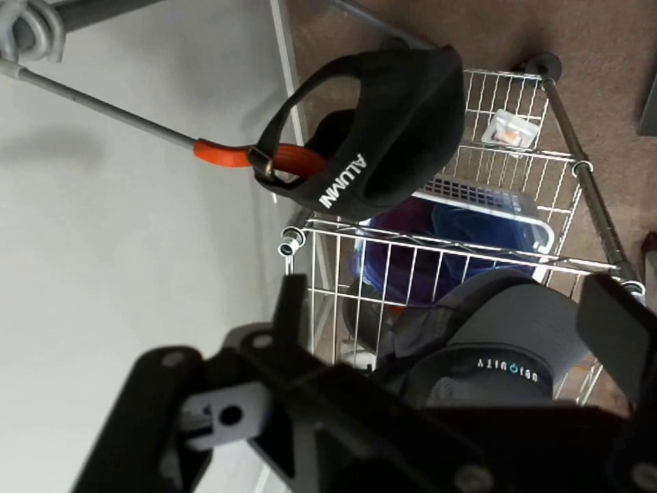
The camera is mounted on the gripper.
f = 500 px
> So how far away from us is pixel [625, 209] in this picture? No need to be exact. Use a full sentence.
Pixel [625, 209] is at a depth of 144 centimeters.
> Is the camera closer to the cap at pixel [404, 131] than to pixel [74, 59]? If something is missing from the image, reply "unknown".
Yep.
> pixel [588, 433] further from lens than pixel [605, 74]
Nope.
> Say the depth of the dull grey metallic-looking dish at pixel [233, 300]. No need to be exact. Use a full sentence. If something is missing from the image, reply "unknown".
unknown
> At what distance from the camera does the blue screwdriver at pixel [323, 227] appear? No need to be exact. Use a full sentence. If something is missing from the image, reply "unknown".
unknown
